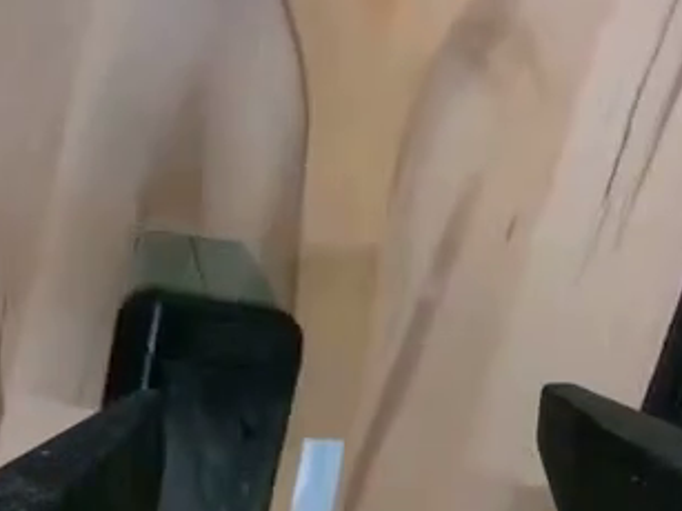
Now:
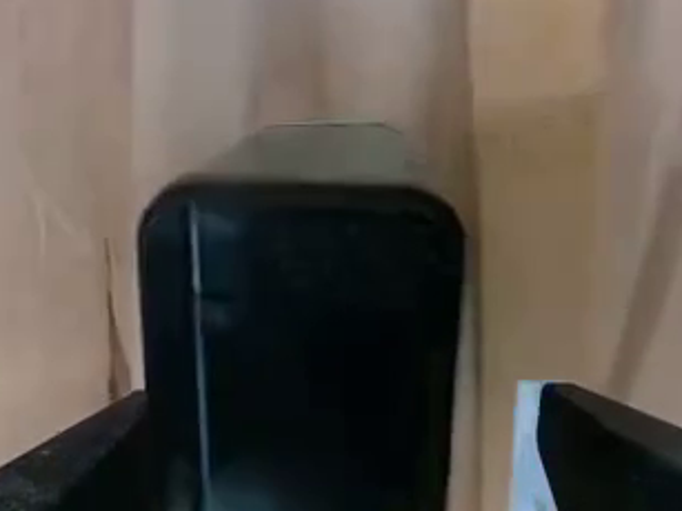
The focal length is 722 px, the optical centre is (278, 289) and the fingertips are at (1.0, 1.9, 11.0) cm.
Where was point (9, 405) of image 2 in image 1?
out of view
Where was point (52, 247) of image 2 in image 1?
out of view
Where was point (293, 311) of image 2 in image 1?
[207, 374]
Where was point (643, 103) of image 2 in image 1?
[406, 254]
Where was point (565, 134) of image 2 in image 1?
[358, 268]
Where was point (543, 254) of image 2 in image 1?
[334, 347]
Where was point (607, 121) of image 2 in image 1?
[384, 261]
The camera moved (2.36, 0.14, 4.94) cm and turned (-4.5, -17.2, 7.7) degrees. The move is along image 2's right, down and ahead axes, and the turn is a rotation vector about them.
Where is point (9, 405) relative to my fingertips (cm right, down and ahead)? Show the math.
Same point in image 1: out of view, so can't triangulate
Estimated depth ≈ 16.8 cm
Right of the camera = (x - centre x) · depth / focal length = (9 - 278) · 16.8 / 722 = -6.3 cm
Down from the camera = (y - centre y) · depth / focal length = (405 - 289) · 16.8 / 722 = 2.7 cm
From the fingertips = (right, down, depth) - fingertips = (-6.3, 2.7, 16.8) - (1.0, 1.9, 11.0) = (-7.3, 0.8, 5.8) cm
If I closed now, would that point be between the fingertips? no
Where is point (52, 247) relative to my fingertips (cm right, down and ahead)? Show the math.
Same point in image 1: out of view, so can't triangulate
Estimated depth ≈ 15.5 cm
Right of the camera = (x - centre x) · depth / focal length = (52 - 278) · 15.5 / 722 = -4.9 cm
Down from the camera = (y - centre y) · depth / focal length = (247 - 289) · 15.5 / 722 = -0.9 cm
From the fingertips = (right, down, depth) - fingertips = (-4.9, -0.9, 15.5) - (1.0, 1.9, 11.0) = (-5.9, -2.8, 4.5) cm
If I closed now, would that point be between the fingertips? no
